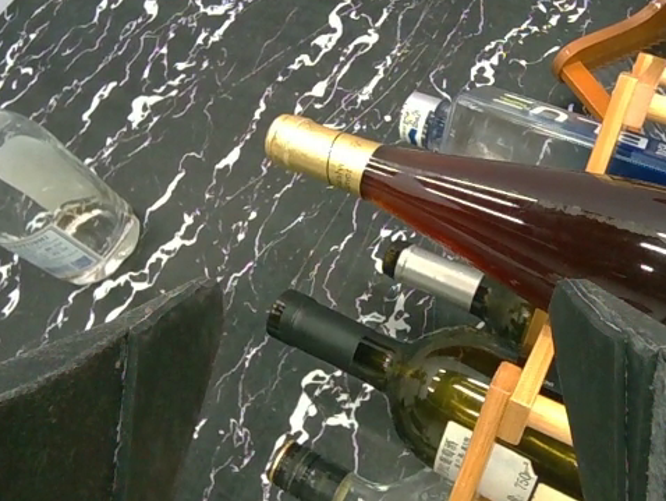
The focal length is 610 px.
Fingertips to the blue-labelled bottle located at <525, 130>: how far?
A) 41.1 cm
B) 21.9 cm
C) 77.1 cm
B)

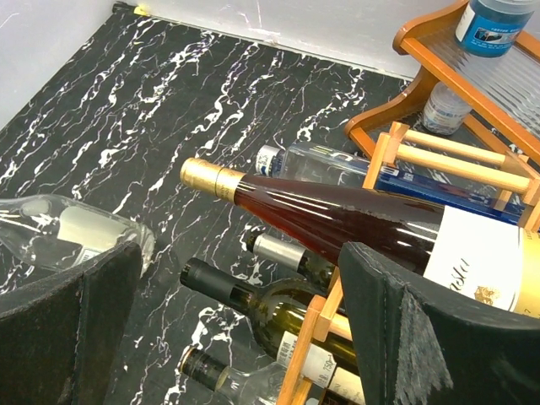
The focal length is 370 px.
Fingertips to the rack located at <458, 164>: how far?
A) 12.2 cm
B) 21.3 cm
B)

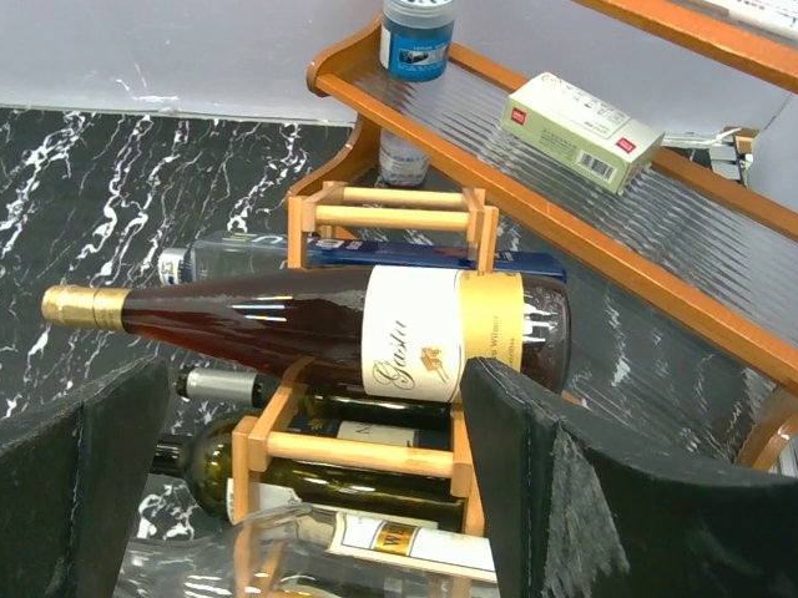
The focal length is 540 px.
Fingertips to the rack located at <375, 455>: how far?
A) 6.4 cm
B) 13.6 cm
B)

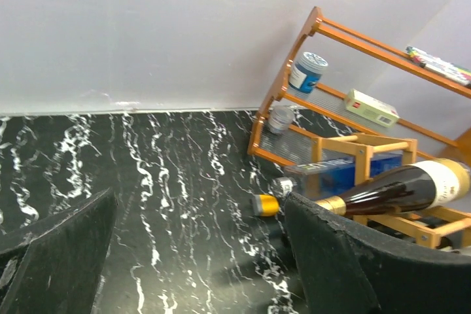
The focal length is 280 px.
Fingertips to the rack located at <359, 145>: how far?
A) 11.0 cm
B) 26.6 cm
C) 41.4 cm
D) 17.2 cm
C)

